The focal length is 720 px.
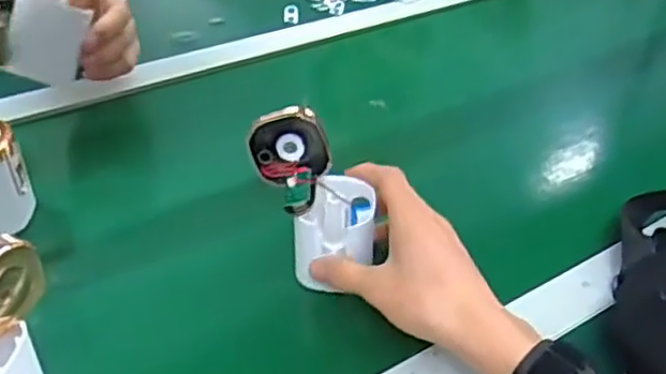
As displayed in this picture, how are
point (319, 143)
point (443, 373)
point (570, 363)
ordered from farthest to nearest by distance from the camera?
point (319, 143)
point (443, 373)
point (570, 363)

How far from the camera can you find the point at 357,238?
1.621ft

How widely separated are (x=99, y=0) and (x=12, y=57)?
95 mm

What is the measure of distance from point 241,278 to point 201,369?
7.1cm

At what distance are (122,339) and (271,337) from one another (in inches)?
4.14

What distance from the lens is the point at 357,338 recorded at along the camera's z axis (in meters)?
0.541

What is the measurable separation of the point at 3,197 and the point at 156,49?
0.311 meters

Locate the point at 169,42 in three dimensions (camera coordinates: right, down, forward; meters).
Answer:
(-0.177, -0.158, 0.804)

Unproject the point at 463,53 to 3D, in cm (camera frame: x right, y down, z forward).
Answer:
(16.5, -16.9, 90.2)

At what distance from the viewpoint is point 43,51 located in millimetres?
589

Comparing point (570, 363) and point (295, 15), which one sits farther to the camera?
point (295, 15)

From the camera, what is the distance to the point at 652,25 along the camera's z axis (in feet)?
3.696

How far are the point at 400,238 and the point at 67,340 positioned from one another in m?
0.238

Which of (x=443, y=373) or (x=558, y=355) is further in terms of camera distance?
(x=443, y=373)

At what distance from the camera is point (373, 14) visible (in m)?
0.846

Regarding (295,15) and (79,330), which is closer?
(79,330)

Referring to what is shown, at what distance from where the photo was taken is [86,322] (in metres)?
0.511

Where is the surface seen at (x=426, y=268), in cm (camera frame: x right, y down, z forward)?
(5.6, 4.9, 42.9)

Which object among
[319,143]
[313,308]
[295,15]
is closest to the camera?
[319,143]

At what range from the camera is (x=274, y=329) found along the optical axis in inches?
21.54

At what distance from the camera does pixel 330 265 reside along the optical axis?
0.475 meters

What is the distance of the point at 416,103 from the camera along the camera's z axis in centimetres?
95.6

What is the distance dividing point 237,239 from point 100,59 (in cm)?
19.3
